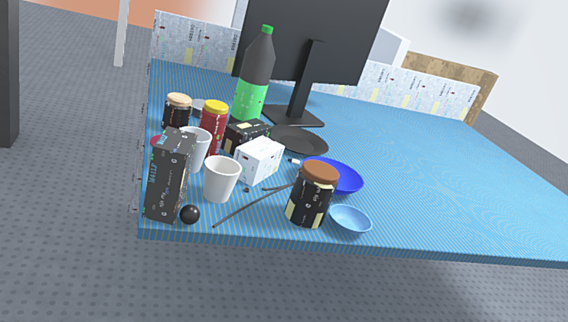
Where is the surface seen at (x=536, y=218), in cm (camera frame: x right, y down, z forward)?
(78.3, 17.9, 134.0)

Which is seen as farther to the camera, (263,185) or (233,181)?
(263,185)

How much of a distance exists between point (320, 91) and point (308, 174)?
1089 mm

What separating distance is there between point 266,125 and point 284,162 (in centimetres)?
11.8

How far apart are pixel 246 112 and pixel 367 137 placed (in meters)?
0.521

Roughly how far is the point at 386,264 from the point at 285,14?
1.451 metres

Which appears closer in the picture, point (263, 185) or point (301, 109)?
point (263, 185)

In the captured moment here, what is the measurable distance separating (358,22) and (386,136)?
1.419ft

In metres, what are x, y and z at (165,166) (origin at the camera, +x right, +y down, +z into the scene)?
(-0.210, 0.010, 0.748)

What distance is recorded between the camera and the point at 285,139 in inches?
51.79

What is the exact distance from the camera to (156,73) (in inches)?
59.82

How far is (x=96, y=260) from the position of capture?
1.662 meters

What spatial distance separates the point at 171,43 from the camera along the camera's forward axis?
5.402ft

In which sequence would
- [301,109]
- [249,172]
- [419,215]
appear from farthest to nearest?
[301,109], [419,215], [249,172]

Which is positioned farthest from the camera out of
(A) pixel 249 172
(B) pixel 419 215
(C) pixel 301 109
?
(C) pixel 301 109

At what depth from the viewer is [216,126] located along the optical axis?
3.363ft

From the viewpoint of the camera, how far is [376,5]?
146.5 centimetres

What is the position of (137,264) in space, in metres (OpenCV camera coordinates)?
(-0.598, 0.423, 1.705)

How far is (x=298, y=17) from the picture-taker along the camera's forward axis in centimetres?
130.8

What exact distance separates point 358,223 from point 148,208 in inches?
18.82

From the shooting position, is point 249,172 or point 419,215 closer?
point 249,172

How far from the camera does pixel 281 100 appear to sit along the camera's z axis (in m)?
1.644

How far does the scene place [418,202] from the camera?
1199 mm
